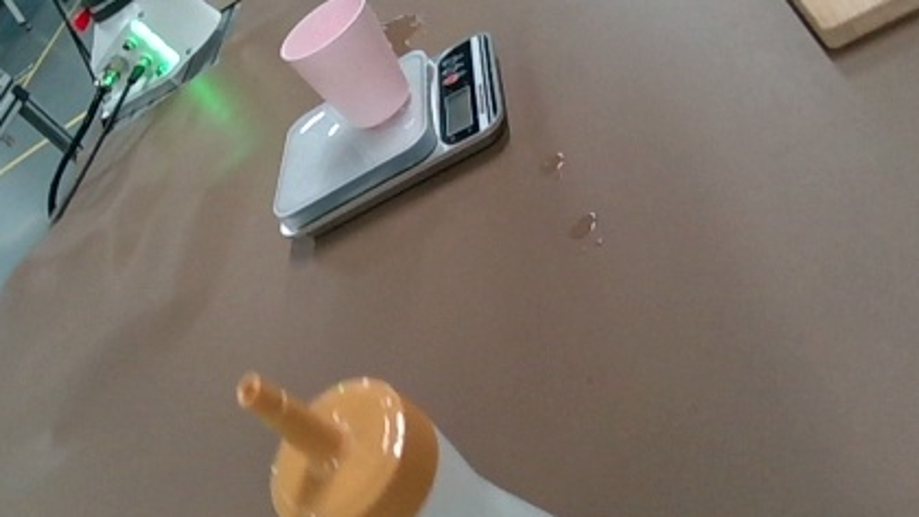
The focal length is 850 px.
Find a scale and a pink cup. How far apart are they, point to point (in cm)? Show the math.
Scale: pixel (342, 169), depth ≈ 65.2 cm
Pink cup: pixel (338, 49), depth ≈ 60.4 cm
Difference across the image ≈ 8.1 cm
Depth difference = 65.2 − 60.4 = 4.8 cm
Distance = √(difference across the image² + depth difference²) = √(8.1² + 4.8²) = 9.4 cm
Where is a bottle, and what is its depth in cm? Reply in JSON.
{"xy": [377, 489], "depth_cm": 23.7}
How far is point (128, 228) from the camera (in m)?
0.928
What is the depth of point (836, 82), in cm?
46.8
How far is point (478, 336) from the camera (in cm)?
50.0
